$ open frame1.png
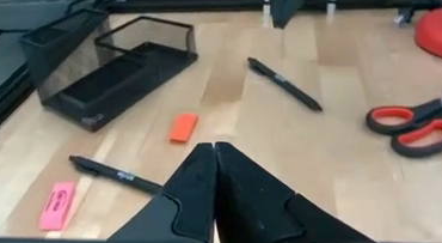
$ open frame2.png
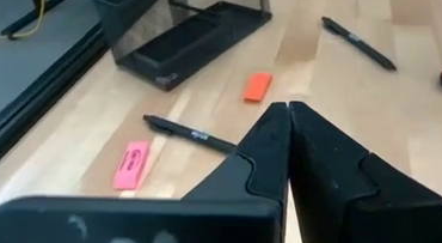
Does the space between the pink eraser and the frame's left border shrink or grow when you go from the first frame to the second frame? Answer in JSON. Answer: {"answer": "grow"}
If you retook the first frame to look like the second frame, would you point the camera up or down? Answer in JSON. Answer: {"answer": "down"}
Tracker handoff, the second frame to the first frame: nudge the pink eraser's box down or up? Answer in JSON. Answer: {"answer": "down"}
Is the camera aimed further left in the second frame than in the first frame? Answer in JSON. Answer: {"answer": "yes"}
